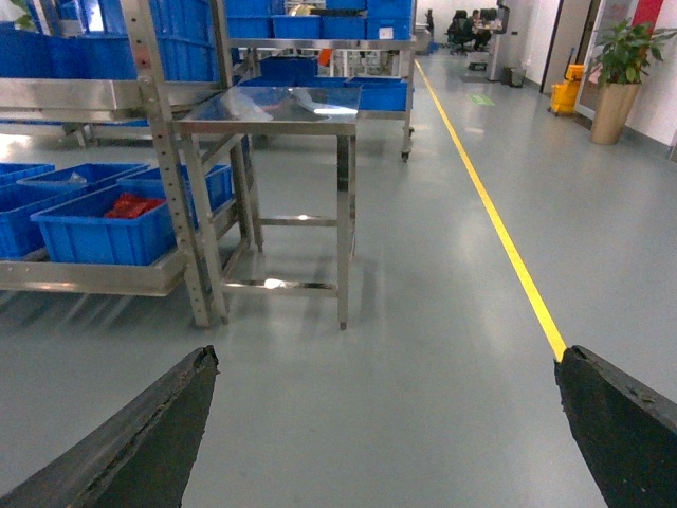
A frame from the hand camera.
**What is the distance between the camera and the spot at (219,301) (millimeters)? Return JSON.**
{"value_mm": 1611}

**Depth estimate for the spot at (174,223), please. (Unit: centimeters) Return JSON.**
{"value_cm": 139.2}

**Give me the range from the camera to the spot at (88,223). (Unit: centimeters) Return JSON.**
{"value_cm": 129.5}

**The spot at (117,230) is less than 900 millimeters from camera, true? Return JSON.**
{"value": false}

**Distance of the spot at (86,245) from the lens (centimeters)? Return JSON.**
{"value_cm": 134.1}

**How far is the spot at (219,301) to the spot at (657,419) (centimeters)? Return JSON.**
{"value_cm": 162.9}

